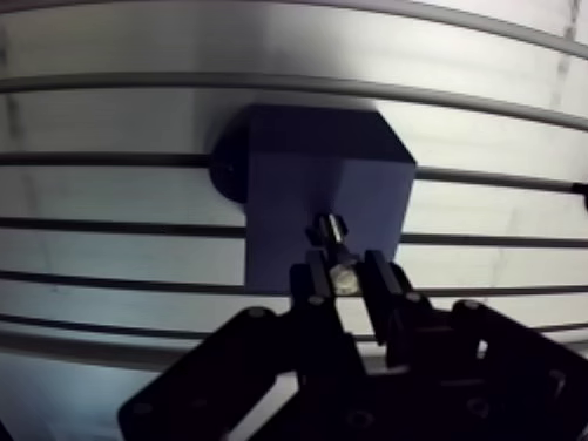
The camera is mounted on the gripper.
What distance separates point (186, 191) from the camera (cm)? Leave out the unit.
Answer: 27.3
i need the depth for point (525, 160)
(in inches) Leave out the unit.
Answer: 10.9
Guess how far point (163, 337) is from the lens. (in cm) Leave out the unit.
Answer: 34.2
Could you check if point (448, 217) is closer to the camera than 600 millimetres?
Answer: Yes
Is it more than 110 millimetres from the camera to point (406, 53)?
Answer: Yes
